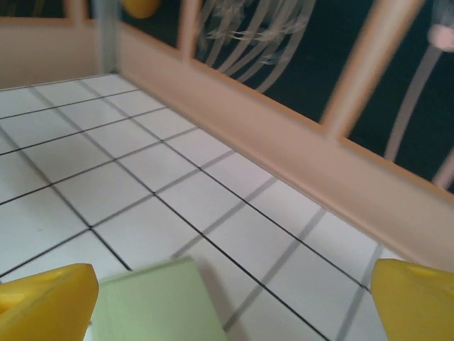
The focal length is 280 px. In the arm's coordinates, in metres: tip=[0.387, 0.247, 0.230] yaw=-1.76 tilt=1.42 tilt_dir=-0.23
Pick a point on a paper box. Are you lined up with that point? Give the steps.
Paper box: pixel (152, 305)
Spot straight below the gripper: below the image
Error right in the image ≈ -0.031 m
Error up in the image ≈ 0.089 m
Image right, in the arm's axes = (cos(yaw), sin(yaw)) = (cos(-1.76), sin(-1.76)) = (-0.188, -0.982)
Image up, in the arm's axes = (-sin(yaw), cos(yaw)) = (0.982, -0.188)
Move = error right × image right + error up × image up = -0.031 × (-0.188, -0.982) + 0.089 × (0.982, -0.188) = (0.093, 0.014) m
Goal = tip + move = (0.387, 0.247) + (0.093, 0.014) = (0.480, 0.261) m
Distance to move = √(0.093² + 0.014²) = 0.094 m
Lined up (within 0.02 m)? 0.094 ≥ 0.02, so no
